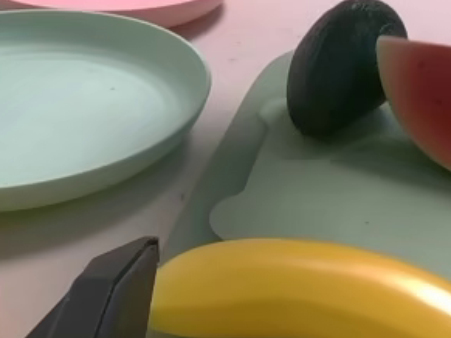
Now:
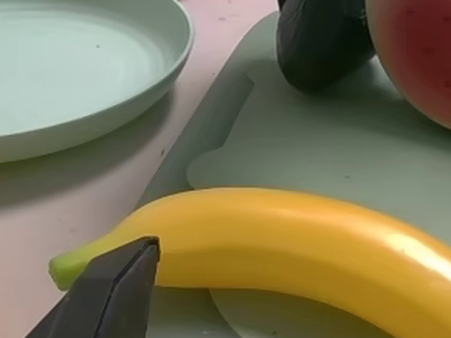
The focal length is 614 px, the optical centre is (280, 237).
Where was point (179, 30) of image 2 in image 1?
[195, 74]
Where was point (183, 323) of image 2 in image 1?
out of view
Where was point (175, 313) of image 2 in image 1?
out of view
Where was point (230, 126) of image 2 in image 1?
[247, 171]
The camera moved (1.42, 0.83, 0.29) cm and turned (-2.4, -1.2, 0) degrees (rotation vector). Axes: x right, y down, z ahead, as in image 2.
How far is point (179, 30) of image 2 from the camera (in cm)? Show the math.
Same point in image 1: (195, 74)
Lens distortion: small
Without the rotation = (195, 74) rotated by (2.4, 1.2, 0) degrees = (207, 47)
Disparity in x = 207 - 179 = 28 px
Pixels from centre = 207 - 280 = -73 px
Depth = (focal length * move right - pixels from centre * move ahead) / disparity = (614 * 1.42 - (-73) * 0.29) / 28 = (871.88 - (-21.17)) / 28 = 893.05 / 28 = 31.9 cm
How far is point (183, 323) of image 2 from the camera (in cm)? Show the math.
Same point in image 1: out of view, so can't triangulate
Depth by eye: about 19.5 cm
